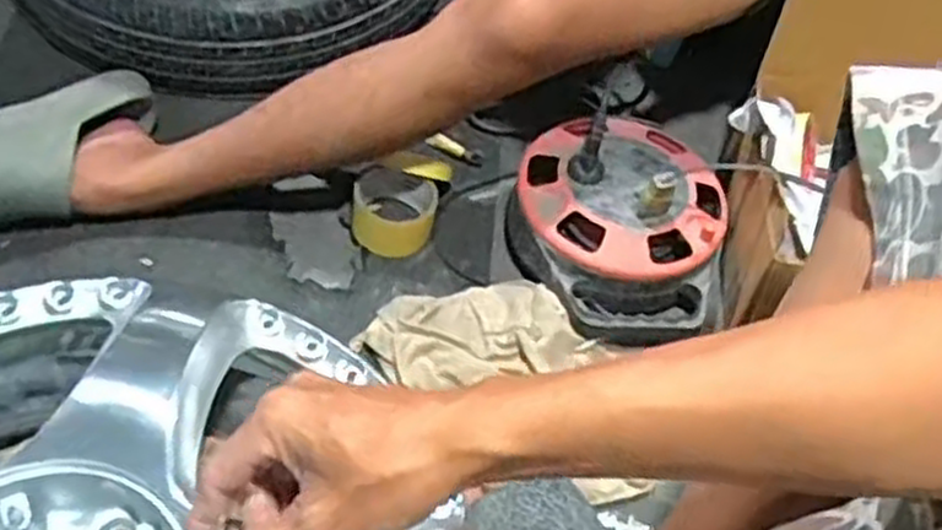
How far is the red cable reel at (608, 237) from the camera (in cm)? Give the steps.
Edges: (616, 116), (616, 344)
True size ≈ 22.0 cm
Apparent size = 344 − 116 = 228 px
Focal length ≈ 930 px
Depth = focal length × true size / apparent size = 930 × 22.0 / 228 = 89.7 cm
